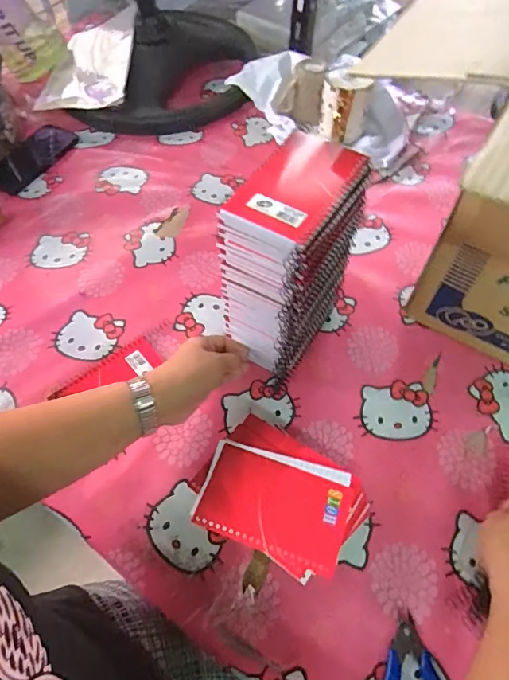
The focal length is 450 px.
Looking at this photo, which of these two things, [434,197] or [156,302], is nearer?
[156,302]

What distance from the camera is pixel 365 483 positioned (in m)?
0.476

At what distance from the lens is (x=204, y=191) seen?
2.319 feet

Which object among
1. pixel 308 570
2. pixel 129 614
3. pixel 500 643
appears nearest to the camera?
pixel 500 643

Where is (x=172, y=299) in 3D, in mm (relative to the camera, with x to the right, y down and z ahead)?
(-110, -54, 604)

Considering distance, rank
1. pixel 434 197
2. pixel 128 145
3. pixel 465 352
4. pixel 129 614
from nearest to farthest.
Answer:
pixel 129 614
pixel 465 352
pixel 434 197
pixel 128 145

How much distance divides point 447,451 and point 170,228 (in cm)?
48.2

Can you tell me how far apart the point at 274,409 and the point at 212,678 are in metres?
0.278

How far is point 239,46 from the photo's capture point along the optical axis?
2.861 ft

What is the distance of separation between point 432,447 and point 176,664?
13.31 inches

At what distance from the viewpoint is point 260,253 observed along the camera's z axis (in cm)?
40.0

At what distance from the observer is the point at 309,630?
0.406 meters

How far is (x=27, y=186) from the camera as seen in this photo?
0.724 metres

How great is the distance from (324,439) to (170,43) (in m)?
0.782

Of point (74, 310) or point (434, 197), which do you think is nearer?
point (74, 310)

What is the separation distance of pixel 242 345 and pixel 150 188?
350 millimetres

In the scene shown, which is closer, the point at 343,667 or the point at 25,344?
the point at 343,667

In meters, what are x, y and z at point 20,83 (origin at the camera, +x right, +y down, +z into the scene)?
(-0.464, -0.508, 0.886)

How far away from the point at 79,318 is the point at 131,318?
0.070m

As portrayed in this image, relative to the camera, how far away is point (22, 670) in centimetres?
21.7

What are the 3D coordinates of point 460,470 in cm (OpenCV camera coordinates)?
(22.0, 13.9, 48.0)

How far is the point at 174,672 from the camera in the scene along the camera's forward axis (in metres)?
0.419

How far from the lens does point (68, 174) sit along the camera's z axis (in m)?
0.743
